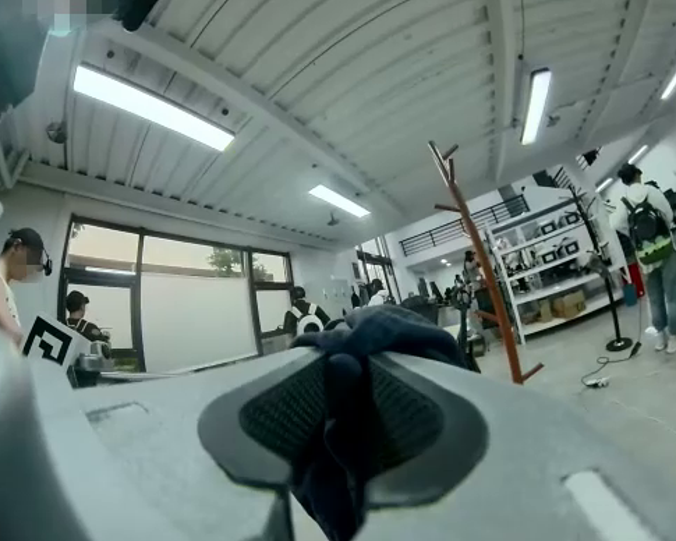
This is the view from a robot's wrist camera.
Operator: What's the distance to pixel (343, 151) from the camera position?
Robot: About 212 cm from the camera.
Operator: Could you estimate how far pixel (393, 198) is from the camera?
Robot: Maybe 342 cm.
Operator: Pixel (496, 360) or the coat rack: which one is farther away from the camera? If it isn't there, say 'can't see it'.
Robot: Pixel (496, 360) is the more distant one.
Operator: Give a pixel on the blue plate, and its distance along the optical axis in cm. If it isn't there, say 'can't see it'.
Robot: can't see it
